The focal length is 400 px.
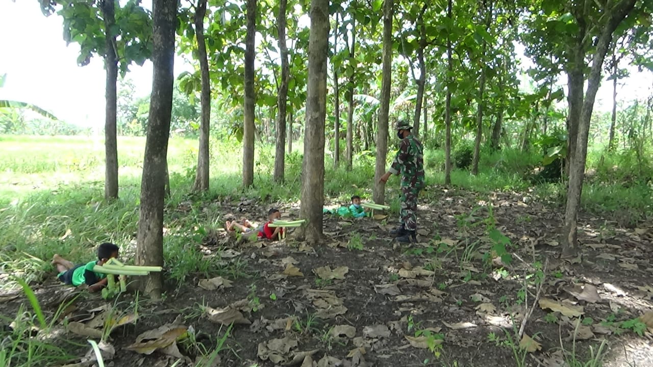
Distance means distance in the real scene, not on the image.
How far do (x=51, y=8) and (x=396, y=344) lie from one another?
5.80 meters

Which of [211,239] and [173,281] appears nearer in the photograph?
[173,281]

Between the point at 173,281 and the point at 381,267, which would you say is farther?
the point at 381,267

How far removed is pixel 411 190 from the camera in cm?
543

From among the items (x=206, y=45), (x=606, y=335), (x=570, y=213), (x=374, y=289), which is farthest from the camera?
(x=206, y=45)

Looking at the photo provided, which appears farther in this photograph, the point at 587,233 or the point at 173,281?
the point at 587,233

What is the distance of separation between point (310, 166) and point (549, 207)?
4996 mm

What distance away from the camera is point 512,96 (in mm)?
9852

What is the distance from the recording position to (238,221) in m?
5.84

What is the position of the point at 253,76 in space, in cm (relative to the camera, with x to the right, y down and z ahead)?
(-154, -226, 843)

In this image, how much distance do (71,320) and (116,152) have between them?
149 inches

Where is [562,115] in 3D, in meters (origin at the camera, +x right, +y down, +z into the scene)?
(6.11, -1.76, 10.37)

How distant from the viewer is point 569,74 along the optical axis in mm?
6086

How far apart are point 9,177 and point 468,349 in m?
10.5

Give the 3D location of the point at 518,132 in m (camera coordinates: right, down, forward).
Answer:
(8.57, -2.29, 17.84)

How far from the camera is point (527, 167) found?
11.9 meters

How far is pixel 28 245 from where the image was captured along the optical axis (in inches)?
159

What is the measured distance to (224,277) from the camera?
376 cm

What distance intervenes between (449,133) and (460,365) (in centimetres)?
797

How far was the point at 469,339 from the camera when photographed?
9.52 ft

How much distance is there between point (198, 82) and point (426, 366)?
7604 mm

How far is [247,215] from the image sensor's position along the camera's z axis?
6.58m

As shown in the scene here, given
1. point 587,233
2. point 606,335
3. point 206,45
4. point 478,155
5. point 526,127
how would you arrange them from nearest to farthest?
point 606,335 → point 587,233 → point 206,45 → point 478,155 → point 526,127
